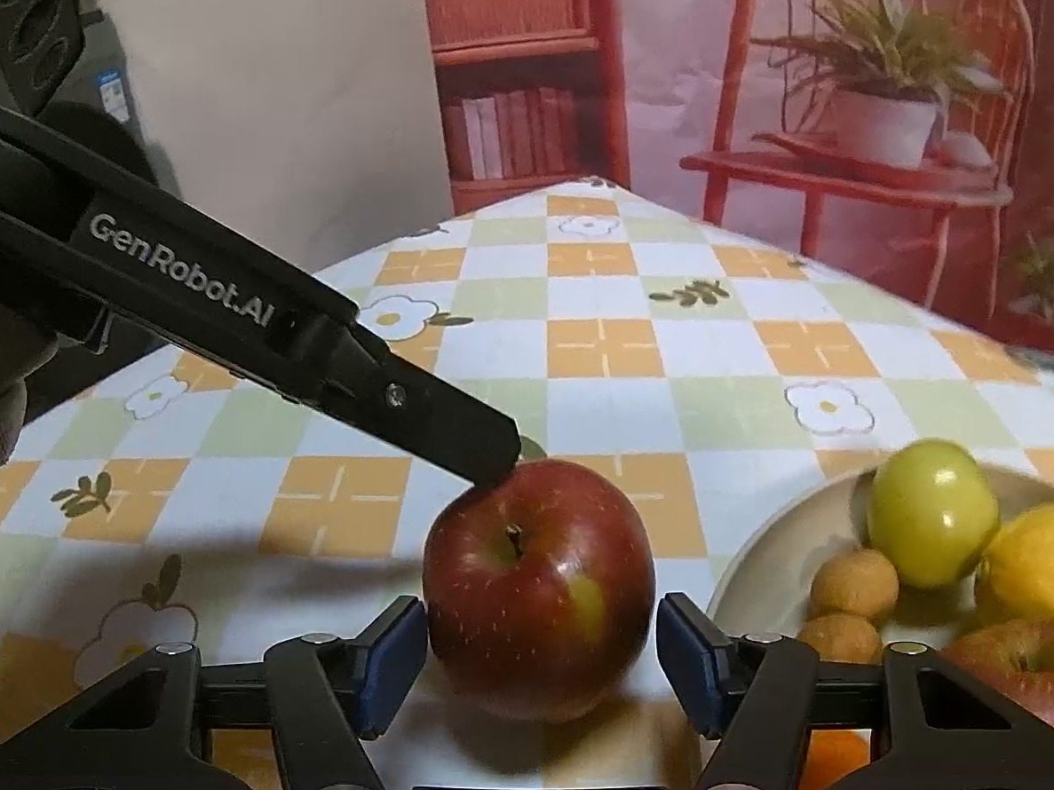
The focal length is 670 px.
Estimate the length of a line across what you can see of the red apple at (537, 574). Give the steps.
Real size ≈ 5.6 cm
Edges: (521, 462), (559, 722)
Size in the image = √((559 − 521)² + (722 − 462)²) = 263 px
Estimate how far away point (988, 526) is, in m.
0.168
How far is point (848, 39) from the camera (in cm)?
58.9
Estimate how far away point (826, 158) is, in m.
0.691
